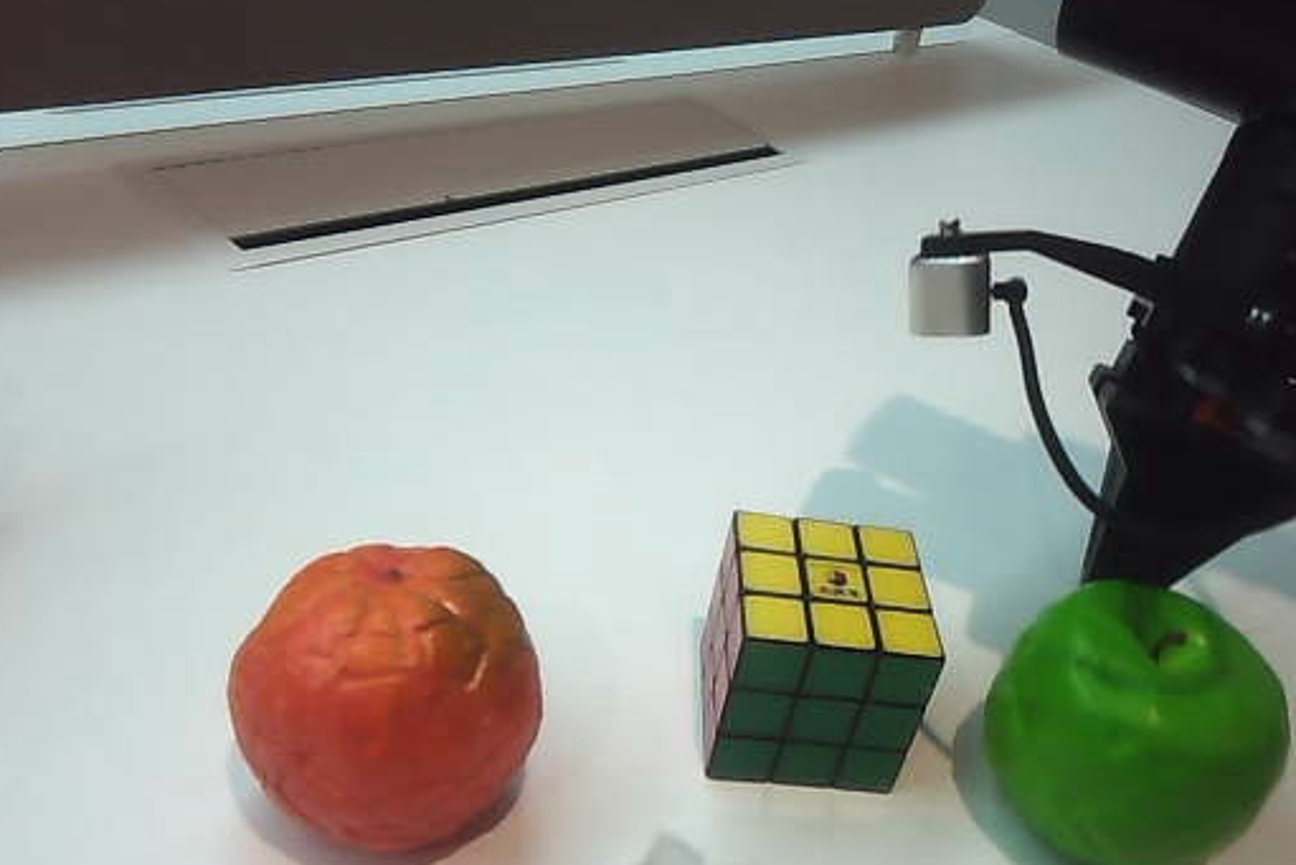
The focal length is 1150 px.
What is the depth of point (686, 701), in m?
0.36
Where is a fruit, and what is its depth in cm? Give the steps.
Pixel: (384, 683)
Edges: (299, 819), (483, 569)
Apparent span = sqrt((483 - 299)^2 + (819 - 569)^2) = 310 px
True span ≈ 7.3 cm
Depth = focal length * true span / apparent span = 1150 * 7.3 / 310 = 27.1 cm
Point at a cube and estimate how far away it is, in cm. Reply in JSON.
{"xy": [822, 645], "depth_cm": 30.9}
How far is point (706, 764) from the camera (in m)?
0.34
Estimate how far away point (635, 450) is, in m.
0.46
